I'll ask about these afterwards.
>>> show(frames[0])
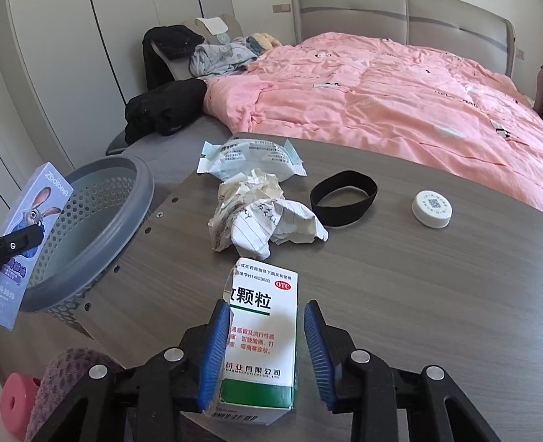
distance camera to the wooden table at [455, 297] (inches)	5.9
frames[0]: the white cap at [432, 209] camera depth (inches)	7.7
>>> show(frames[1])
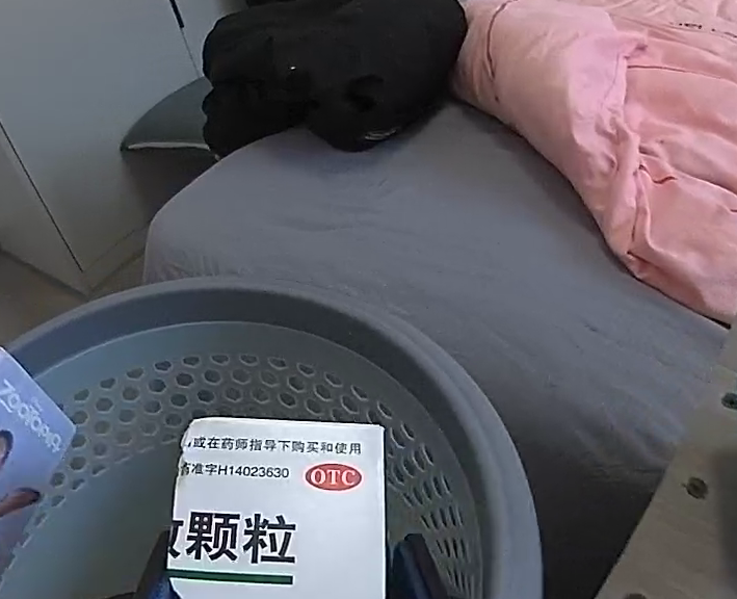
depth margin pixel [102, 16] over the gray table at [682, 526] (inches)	41.3
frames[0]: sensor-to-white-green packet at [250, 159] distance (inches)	10.1
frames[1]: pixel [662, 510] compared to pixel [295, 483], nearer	pixel [295, 483]
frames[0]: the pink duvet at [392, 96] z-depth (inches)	23.2
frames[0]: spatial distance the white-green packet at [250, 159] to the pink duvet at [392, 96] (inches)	22.1
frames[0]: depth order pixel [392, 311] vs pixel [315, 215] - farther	pixel [315, 215]
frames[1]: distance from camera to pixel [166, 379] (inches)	11.7
